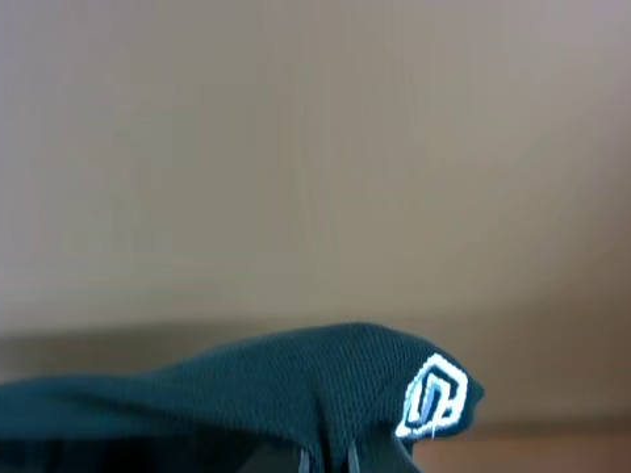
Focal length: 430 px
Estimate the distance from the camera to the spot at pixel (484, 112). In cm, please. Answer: 31
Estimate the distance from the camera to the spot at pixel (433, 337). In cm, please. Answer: 45
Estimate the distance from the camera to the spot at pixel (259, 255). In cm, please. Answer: 39
